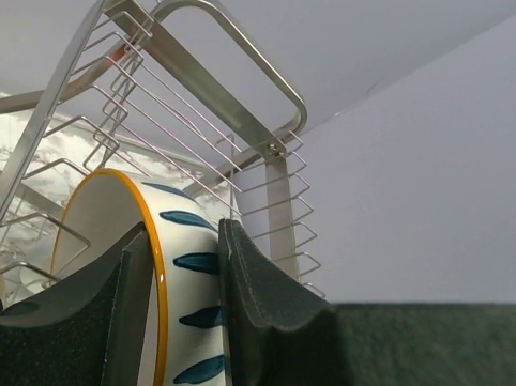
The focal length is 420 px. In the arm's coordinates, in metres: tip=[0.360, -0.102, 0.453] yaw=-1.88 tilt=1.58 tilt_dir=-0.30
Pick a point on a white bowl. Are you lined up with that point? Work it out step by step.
White bowl: pixel (181, 384)
Going straight down, the gripper lands at: (184, 228)
Gap right in the picture ≈ 0.005 m
Gap up in the picture ≈ -0.050 m
Picture right, in the arm's axes = (cos(yaw), sin(yaw)) = (cos(-1.88), sin(-1.88)) = (-0.304, -0.953)
Picture up, in the arm's axes = (-sin(yaw), cos(yaw)) = (0.953, -0.304)
Move = gap right × picture right + gap up × picture up = 0.005 × (-0.304, -0.953) + (-0.050) × (0.953, -0.304) = (-0.049, 0.010) m
Goal = tip + move = (0.360, -0.102) + (-0.049, 0.010) = (0.311, -0.092) m
Distance to move = √((-0.049)² + 0.010²) = 0.050 m
Lined up (within 0.02 m)? 0.050 ≥ 0.02, so no
